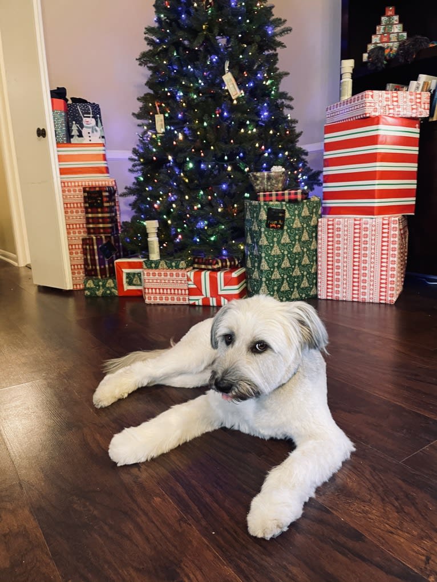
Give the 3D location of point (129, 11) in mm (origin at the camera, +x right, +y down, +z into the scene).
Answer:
(-841, -2632, 4055)

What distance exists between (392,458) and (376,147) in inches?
78.0

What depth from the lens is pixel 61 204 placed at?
10.6 ft

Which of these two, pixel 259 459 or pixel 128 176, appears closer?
pixel 259 459

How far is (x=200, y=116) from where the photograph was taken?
116 inches

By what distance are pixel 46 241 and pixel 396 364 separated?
2776 mm

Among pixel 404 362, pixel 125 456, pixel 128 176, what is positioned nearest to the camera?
pixel 125 456

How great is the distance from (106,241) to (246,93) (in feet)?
4.82

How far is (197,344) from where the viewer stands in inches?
60.7

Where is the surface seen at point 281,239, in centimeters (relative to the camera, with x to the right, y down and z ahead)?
(40, -32, 272)

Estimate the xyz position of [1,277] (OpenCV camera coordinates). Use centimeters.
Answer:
(-210, -13, 418)

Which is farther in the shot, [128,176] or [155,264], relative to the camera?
[128,176]

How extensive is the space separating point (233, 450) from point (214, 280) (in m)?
1.65

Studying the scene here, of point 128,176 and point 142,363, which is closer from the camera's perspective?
point 142,363

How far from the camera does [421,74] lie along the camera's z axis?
9.99 feet

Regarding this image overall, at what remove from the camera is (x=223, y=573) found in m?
0.84

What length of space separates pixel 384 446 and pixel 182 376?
0.75 meters

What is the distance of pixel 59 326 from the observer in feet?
8.27

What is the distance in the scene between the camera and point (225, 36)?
9.71 feet

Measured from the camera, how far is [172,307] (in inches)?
112

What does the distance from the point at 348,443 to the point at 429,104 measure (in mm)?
2379

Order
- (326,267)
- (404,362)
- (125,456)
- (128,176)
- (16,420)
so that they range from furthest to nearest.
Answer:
1. (128,176)
2. (326,267)
3. (404,362)
4. (16,420)
5. (125,456)

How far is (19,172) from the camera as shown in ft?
11.4
